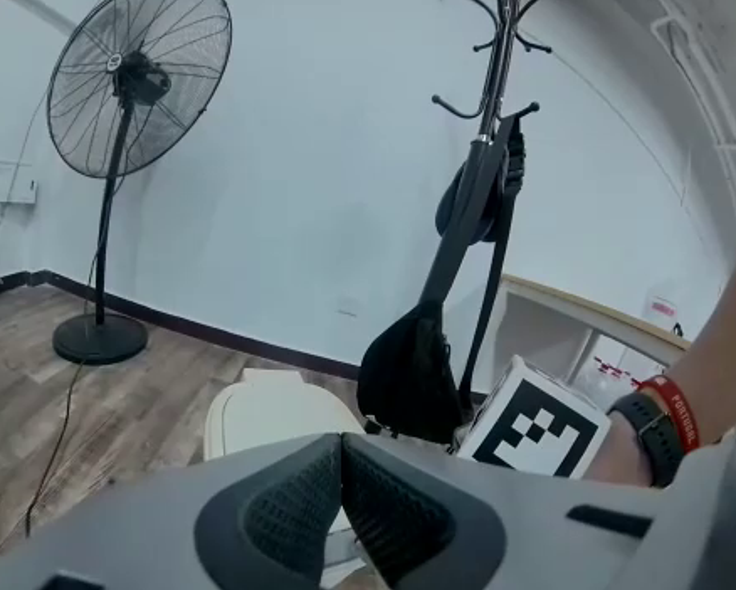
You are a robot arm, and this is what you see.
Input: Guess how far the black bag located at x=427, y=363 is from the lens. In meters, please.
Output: roughly 0.501 m
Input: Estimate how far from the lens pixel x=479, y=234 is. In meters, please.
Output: roughly 0.650 m
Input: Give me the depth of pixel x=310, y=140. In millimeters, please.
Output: roughly 1062 mm
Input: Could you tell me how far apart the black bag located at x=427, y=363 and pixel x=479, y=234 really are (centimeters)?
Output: roughly 37.6 cm
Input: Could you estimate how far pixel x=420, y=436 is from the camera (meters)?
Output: roughly 0.547 m
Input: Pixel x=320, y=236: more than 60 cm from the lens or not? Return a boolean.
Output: true
